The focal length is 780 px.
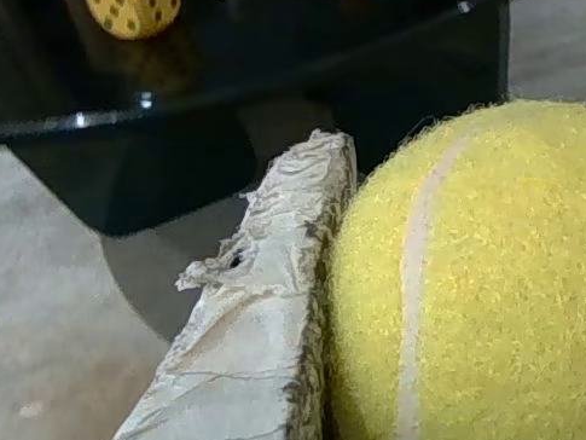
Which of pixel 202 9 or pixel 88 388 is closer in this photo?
pixel 202 9

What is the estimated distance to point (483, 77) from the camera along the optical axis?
84.8cm

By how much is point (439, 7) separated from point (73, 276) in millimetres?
728

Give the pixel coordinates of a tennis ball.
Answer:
[555, 340]

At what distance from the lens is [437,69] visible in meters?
0.855

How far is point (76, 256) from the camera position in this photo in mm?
1169

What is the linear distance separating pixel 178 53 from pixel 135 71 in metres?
0.033

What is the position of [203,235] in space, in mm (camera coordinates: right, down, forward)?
(-114, 21, 1118)

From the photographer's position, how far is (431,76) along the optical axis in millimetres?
866

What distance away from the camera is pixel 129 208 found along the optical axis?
3.753ft

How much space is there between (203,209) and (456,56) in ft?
1.540

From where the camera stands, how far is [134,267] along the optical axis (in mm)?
1115

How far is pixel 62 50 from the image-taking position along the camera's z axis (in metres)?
0.669

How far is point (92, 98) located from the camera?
60.3 centimetres

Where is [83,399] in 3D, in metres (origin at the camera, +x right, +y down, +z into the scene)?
(-0.232, 0.207, 0.980)

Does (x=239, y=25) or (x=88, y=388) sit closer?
(x=239, y=25)

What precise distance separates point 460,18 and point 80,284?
725 mm

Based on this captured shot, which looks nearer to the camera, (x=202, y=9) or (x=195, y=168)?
(x=202, y=9)
